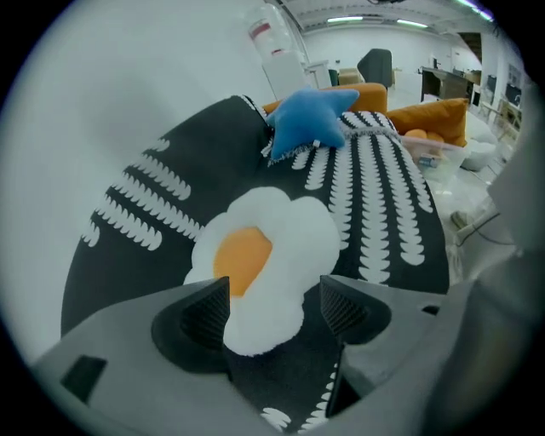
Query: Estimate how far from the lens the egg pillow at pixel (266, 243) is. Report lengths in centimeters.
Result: 19.3 centimeters.
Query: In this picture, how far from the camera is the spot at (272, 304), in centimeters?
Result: 14.1 centimeters.
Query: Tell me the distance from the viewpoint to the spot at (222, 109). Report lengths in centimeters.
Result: 38.7 centimeters.
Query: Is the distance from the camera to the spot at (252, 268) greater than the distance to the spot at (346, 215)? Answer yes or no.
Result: No.
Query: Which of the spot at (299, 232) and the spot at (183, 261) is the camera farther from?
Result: The spot at (183, 261).
